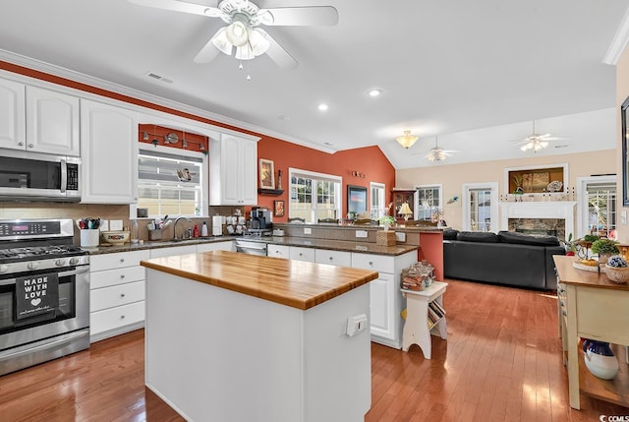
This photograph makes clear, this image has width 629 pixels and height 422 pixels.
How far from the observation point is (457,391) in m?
2.10

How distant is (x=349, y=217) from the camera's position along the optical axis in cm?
691

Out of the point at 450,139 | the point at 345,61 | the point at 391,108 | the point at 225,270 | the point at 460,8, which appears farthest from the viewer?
the point at 450,139

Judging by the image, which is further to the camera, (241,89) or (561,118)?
(561,118)

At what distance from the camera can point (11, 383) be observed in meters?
2.25

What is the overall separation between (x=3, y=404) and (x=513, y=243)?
601 cm

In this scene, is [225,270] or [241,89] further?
[241,89]

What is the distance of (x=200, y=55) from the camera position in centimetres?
227

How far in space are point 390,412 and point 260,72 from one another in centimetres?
307

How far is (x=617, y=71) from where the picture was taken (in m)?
2.62

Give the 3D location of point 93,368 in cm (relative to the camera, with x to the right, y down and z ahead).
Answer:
(-180, 128, 244)

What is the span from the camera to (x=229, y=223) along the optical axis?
4617 millimetres

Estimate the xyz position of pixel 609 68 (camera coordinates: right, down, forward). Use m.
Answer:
(2.91, -1.40, 2.95)

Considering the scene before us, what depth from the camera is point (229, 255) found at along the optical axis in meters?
2.31

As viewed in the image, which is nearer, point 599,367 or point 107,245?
point 599,367

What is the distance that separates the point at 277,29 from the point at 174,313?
2.18 meters

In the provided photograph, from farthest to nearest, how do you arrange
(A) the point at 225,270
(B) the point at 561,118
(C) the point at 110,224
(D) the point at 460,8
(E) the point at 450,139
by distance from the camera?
(E) the point at 450,139
(B) the point at 561,118
(C) the point at 110,224
(D) the point at 460,8
(A) the point at 225,270

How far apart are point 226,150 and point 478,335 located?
3851 millimetres

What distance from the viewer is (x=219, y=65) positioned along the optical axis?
9.48 feet

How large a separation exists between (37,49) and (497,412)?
4.50 meters

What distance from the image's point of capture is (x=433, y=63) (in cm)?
287

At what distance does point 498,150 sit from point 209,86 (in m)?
8.00

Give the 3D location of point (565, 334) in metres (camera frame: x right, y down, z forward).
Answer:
(2.07, 1.02, 2.46)
